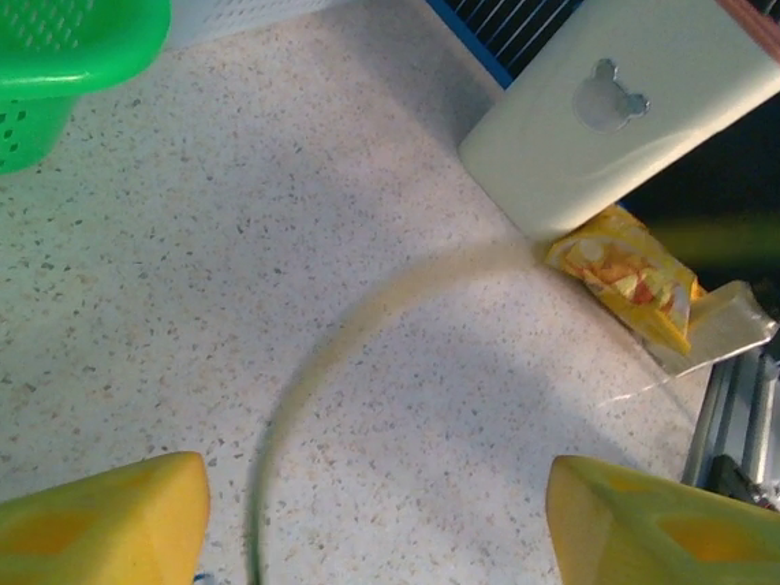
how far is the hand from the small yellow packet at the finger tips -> 39.2 centimetres
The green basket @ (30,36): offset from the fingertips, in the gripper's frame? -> left: 17.1 centimetres, up: 6.6 centimetres, forward: 21.5 centimetres
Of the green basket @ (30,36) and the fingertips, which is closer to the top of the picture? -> the green basket @ (30,36)
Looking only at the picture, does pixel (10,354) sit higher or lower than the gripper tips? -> higher
